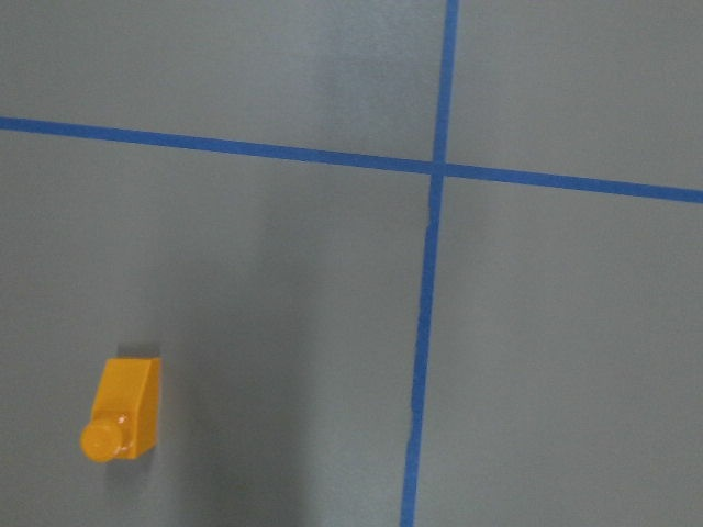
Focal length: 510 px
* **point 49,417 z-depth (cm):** 37.1
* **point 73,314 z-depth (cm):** 37.8
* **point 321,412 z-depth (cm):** 37.3
